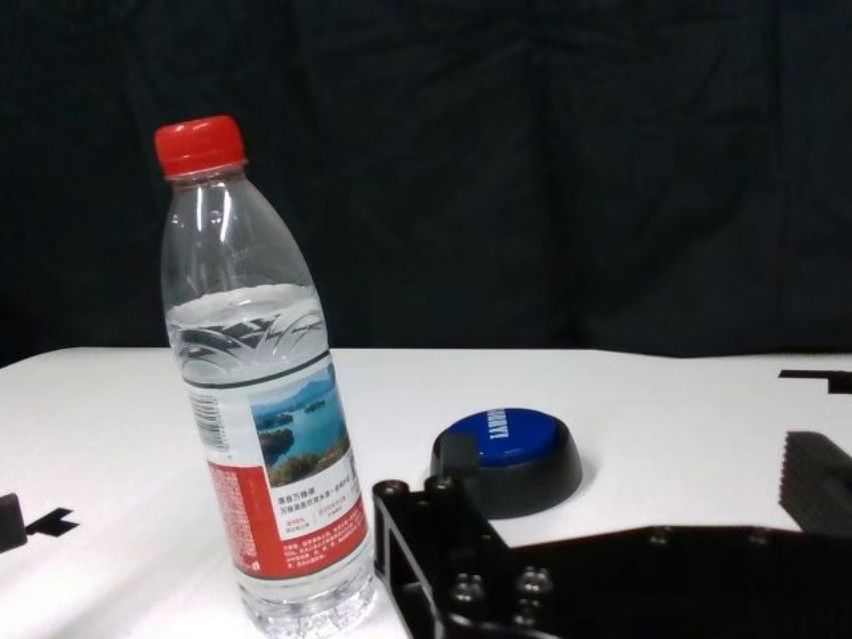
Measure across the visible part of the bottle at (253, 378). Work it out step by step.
Physical size ≈ 5.9 cm
Edge pixels: (188, 393), (331, 361)
Size in pixels = √((331 - 188)² + (393 - 361)²) = 147 px
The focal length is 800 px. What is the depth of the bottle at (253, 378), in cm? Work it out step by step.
Depth = focal length · physical size / size in pixels = 800 · 5.9 / 147 = 32.1 cm
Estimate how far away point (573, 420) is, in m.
0.545
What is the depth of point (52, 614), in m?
0.407
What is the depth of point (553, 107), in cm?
61.9
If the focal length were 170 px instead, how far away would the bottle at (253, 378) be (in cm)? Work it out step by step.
Depth = focal length · physical size / size in pixels = 170 · 5.9 / 147 = 6.8 cm
